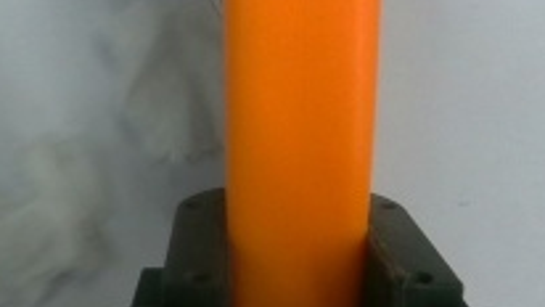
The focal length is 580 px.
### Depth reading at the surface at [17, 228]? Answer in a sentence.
The surface at [17, 228] is at a depth of 5.1 inches.

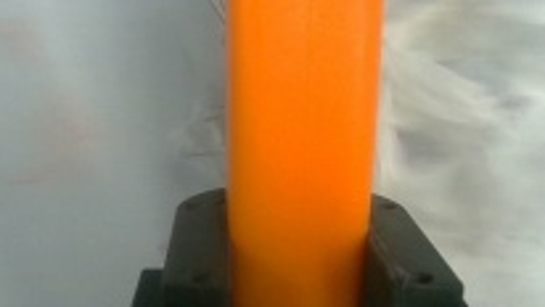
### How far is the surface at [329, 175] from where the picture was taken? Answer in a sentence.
From where the picture was taken, the surface at [329, 175] is about 3.3 inches away.

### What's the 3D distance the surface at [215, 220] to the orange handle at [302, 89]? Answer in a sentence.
The vector from the surface at [215, 220] to the orange handle at [302, 89] has a length of 1.1 inches.

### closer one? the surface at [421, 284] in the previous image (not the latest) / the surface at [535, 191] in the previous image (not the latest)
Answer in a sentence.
The surface at [421, 284] in the previous image (not the latest) and the surface at [535, 191] in the previous image (not the latest) differ in depth, and the closer of them is the surface at [421, 284] in the previous image (not the latest).

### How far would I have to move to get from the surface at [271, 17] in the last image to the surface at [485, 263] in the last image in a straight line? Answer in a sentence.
Measured in 3D, the distance from the surface at [271, 17] in the last image to the surface at [485, 263] in the last image is 4.4 inches.

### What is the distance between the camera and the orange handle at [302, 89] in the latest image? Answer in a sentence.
Looking through the camera, the orange handle at [302, 89] in the latest image is about 3.2 inches away.

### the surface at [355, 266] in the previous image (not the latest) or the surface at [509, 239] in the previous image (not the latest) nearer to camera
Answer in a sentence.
Comparing the surface at [355, 266] in the previous image (not the latest) and the surface at [509, 239] in the previous image (not the latest), the smaller distance from the camera belongs to the surface at [355, 266] in the previous image (not the latest).

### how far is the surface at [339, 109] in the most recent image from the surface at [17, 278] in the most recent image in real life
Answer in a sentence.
The real-world distance between the surface at [17, 278] in the most recent image and the surface at [339, 109] in the most recent image is approximately 4.3 inches.

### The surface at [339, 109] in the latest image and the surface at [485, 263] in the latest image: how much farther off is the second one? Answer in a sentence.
The front-to-back separation from the surface at [339, 109] in the latest image back to the surface at [485, 263] in the latest image is 3.1 inches.

